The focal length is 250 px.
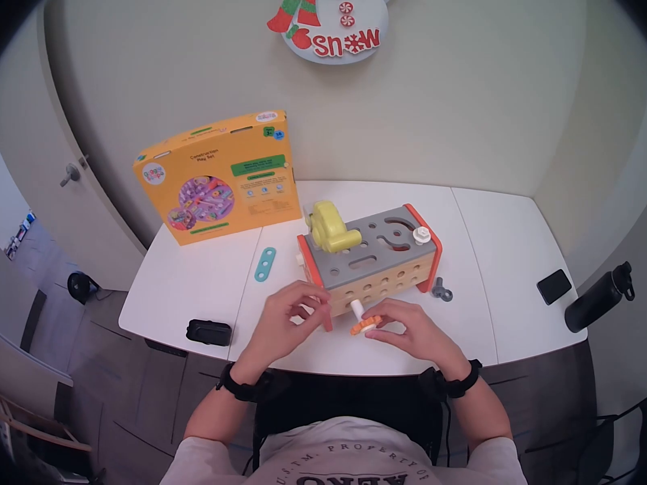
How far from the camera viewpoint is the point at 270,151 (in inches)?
21.00

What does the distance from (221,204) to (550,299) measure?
3.271 feet

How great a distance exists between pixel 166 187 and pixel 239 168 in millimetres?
204

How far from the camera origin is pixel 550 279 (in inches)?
20.46

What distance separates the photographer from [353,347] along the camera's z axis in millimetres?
489

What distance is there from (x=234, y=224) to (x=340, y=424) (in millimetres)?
584

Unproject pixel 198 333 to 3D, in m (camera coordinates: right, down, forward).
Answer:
(-0.285, 0.205, 0.487)

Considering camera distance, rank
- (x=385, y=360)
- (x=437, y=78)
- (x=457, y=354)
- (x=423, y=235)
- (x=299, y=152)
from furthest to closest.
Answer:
(x=437, y=78)
(x=299, y=152)
(x=385, y=360)
(x=423, y=235)
(x=457, y=354)

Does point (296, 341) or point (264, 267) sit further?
point (264, 267)

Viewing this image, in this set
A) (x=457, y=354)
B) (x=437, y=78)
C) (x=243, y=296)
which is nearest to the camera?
(x=457, y=354)

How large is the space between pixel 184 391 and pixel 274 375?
42.04 inches

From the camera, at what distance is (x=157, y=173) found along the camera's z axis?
0.497m

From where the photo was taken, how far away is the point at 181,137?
19.17 inches

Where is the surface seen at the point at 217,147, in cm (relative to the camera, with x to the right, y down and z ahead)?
(-24.0, -21.6, 49.7)

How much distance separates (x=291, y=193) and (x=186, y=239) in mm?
357

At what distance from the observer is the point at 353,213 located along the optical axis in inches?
29.11

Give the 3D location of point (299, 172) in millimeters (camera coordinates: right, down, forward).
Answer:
(-73, -214, 741)

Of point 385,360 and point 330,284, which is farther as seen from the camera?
point 385,360

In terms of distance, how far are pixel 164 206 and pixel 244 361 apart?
48.4cm

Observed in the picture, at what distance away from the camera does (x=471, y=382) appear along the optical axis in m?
0.294

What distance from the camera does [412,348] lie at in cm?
33.0

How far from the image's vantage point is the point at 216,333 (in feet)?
1.592

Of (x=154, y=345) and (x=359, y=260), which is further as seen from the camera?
(x=154, y=345)
